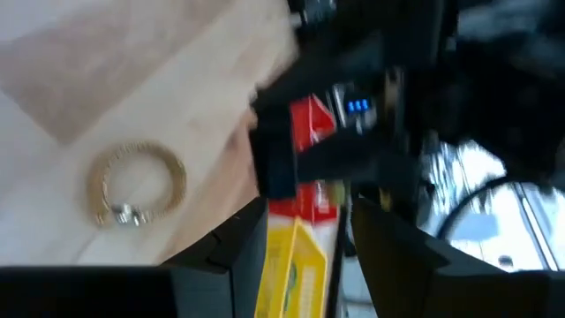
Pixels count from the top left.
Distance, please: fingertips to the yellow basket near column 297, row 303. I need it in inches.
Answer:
That's about 9.9 in.
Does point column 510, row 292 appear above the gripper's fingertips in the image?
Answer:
No.
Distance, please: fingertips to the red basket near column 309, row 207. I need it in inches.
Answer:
That's about 8.2 in.
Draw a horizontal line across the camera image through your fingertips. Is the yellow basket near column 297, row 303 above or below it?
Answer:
The yellow basket near column 297, row 303 appears below the fingertips in the camera image.
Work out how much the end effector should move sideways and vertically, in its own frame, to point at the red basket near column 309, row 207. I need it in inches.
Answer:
Move the gripper 0.7 in right and 4.0 in down.
